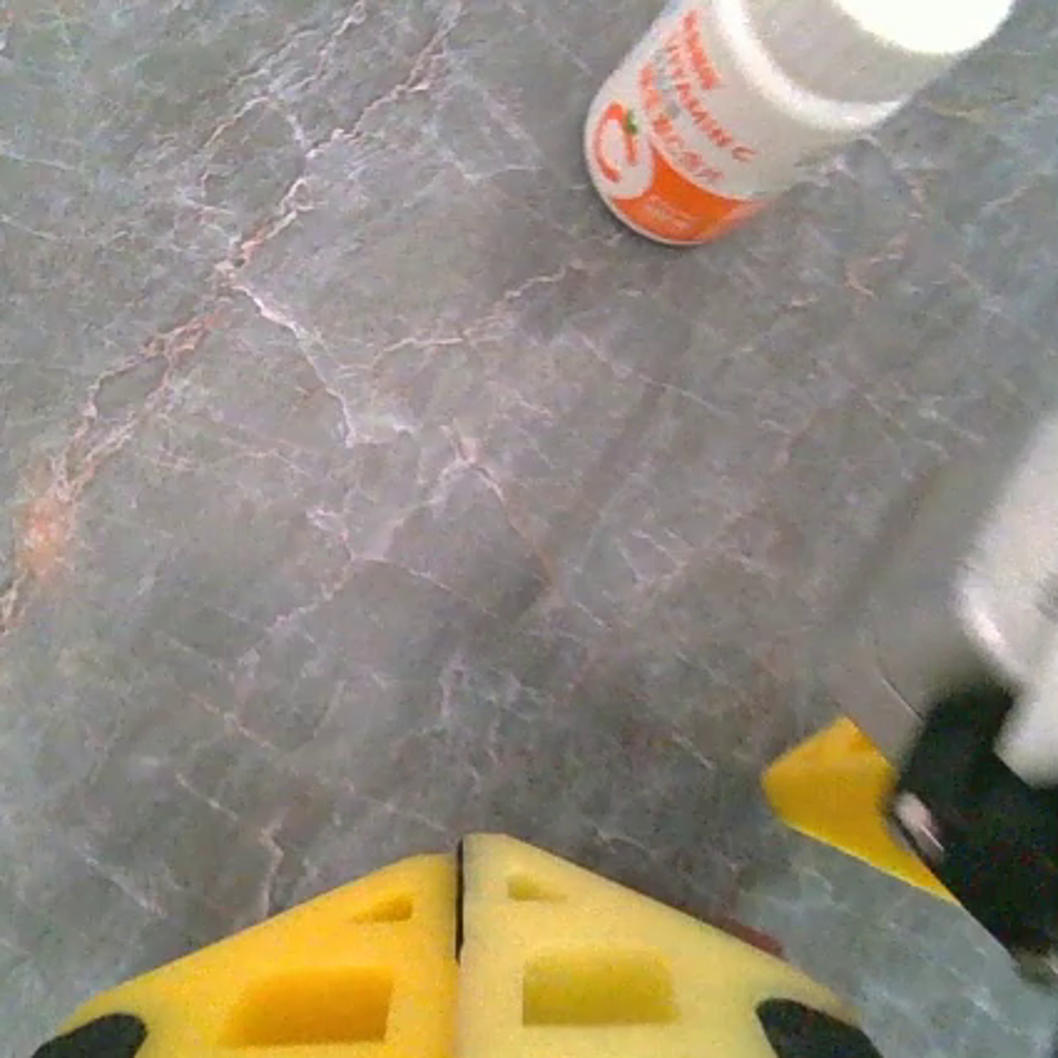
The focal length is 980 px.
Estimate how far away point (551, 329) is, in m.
0.216
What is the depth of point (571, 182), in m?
0.220
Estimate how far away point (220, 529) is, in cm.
19.3
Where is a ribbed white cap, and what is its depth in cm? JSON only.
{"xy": [862, 16], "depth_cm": 14.5}
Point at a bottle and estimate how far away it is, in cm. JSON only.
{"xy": [802, 36], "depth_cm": 15.4}
